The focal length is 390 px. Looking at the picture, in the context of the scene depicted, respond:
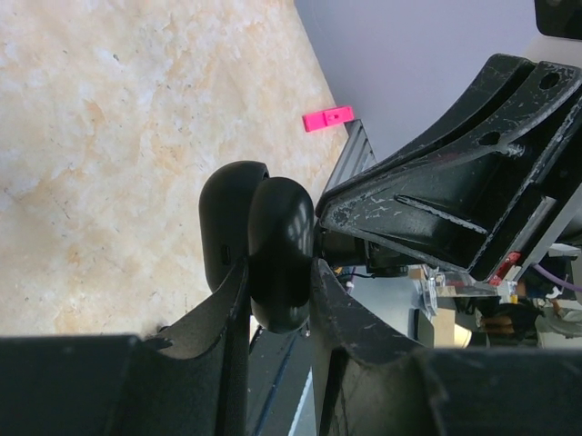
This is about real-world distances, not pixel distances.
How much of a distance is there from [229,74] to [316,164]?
0.21 m

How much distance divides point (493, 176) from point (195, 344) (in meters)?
0.17

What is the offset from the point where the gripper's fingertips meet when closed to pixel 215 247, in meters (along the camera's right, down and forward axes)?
(-0.027, -0.007, 0.008)

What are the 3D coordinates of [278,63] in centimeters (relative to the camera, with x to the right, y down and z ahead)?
(-1.7, -21.9, 55.4)

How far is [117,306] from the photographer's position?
0.995 ft

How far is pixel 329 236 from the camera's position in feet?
1.82

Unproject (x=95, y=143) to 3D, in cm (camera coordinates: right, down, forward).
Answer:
(-15.3, -5.9, 30.3)

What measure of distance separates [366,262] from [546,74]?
37.5cm

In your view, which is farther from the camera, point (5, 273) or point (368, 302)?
point (368, 302)

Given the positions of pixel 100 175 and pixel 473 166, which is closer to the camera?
pixel 473 166

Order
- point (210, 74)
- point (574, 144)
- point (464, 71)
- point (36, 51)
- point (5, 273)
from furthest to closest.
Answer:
point (464, 71), point (210, 74), point (36, 51), point (5, 273), point (574, 144)

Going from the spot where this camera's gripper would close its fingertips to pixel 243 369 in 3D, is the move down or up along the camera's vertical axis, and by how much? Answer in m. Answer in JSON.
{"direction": "down", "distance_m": 0.020}

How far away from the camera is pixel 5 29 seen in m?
0.26

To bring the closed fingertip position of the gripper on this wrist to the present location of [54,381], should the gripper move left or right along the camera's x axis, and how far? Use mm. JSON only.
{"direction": "left", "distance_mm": 16}

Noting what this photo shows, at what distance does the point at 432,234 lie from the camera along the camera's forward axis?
19.6 cm

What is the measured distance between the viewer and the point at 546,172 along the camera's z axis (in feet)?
0.58

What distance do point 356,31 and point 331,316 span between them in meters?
0.67

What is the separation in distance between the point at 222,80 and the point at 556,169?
0.36 metres

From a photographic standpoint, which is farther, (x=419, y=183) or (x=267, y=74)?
(x=267, y=74)

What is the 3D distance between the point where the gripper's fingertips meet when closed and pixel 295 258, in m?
0.02

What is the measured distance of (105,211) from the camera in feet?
0.99

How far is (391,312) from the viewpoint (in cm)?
79.8

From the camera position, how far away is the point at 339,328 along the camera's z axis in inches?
3.34

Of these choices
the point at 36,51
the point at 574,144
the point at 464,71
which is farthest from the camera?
the point at 464,71

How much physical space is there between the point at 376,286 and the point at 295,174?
1.049 ft

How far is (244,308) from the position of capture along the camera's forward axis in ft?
0.35

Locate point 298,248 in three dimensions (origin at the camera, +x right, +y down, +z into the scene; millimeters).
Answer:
(3, 10, 133)
